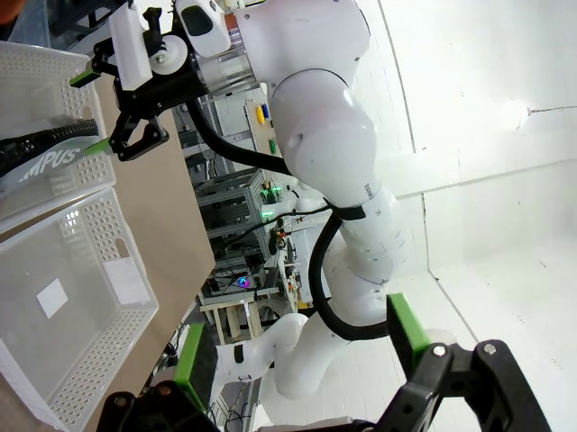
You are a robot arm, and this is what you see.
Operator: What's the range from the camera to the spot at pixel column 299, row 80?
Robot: around 0.29 m
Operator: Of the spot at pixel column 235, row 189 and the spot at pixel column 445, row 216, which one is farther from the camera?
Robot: the spot at pixel column 445, row 216
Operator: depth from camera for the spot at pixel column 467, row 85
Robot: around 3.45 m
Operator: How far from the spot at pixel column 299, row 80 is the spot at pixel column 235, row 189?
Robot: around 2.50 m
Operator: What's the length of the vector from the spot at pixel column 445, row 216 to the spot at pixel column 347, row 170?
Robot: around 4.40 m
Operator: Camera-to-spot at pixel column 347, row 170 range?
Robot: around 0.29 m
